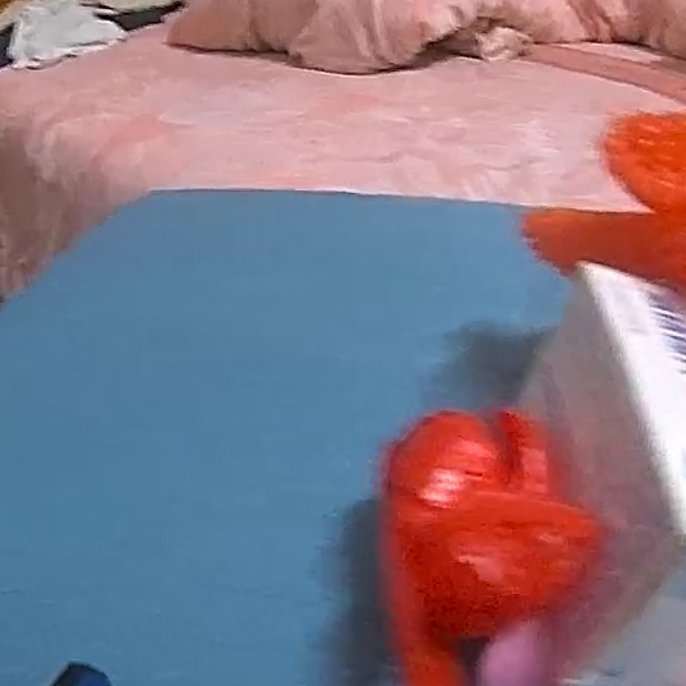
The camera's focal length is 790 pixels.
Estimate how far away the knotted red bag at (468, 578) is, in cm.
17.3
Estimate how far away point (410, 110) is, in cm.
76.1
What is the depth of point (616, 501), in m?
0.17
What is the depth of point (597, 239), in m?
0.24
